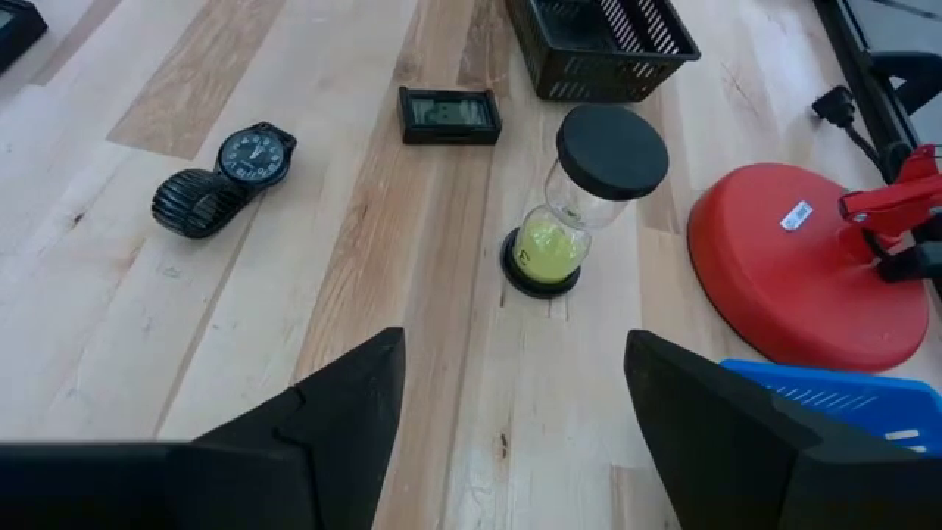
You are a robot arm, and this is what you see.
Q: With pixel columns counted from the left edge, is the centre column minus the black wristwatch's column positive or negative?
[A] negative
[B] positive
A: B
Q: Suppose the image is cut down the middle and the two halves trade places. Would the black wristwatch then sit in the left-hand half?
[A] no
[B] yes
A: A
